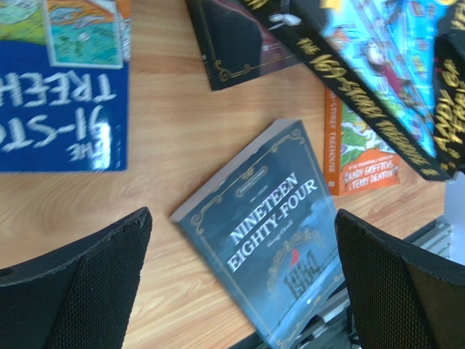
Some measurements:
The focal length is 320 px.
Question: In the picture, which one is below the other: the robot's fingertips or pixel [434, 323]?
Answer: Pixel [434, 323] appears below the robot's fingertips in the picture.

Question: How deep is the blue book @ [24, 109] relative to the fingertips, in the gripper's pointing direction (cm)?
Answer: 5 centimeters more.

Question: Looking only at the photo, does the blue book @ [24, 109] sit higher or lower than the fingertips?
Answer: The blue book @ [24, 109] is higher in the photo.

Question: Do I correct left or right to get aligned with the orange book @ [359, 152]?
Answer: For the orange book @ [359, 152], it's right.

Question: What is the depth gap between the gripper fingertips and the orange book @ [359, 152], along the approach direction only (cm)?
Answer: 18 centimeters ahead.

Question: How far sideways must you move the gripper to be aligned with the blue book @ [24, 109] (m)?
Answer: Approximately 0.11 meters to the left.

